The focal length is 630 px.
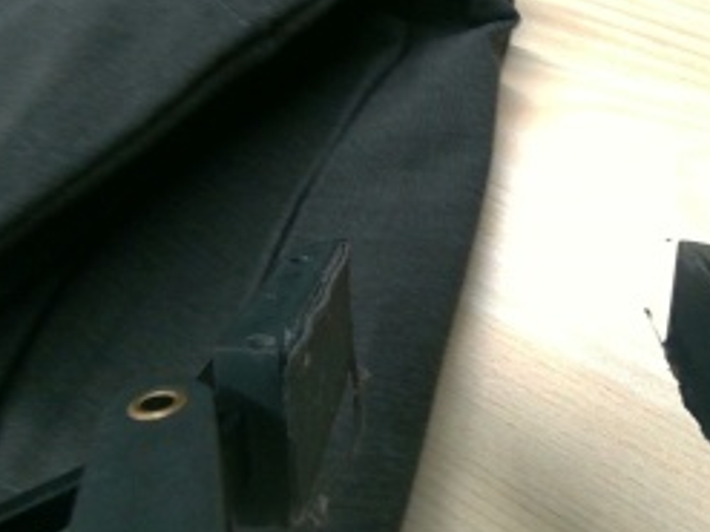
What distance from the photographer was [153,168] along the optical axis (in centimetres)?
17.8

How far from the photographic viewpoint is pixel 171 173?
17.8 cm

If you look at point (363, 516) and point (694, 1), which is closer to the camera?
point (363, 516)

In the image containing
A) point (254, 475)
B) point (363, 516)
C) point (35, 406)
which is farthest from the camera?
point (35, 406)

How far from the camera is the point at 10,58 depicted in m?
0.153

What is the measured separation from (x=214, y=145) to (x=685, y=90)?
0.136 m

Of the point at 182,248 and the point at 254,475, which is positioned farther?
the point at 182,248

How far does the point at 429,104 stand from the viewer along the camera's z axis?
16.9cm

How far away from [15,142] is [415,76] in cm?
9.8

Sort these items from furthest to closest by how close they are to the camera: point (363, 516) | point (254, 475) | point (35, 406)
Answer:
point (35, 406), point (363, 516), point (254, 475)

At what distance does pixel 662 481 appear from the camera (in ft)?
0.402

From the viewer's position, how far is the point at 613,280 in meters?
0.147

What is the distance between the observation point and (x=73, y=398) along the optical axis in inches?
6.08

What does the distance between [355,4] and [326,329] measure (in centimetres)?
13.2

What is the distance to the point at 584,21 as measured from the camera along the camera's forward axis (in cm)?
19.1

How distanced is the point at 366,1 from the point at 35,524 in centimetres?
15.8

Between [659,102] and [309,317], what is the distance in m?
0.141

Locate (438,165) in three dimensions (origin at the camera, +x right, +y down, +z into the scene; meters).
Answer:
(0.022, -0.026, 0.161)

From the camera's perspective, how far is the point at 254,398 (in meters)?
0.071

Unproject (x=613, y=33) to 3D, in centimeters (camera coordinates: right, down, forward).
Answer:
(8.2, -7.4, 18.6)

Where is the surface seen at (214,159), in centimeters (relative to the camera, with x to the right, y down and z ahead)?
(-3.7, -2.9, 17.8)

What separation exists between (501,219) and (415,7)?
6.9cm

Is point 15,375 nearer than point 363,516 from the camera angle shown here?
No
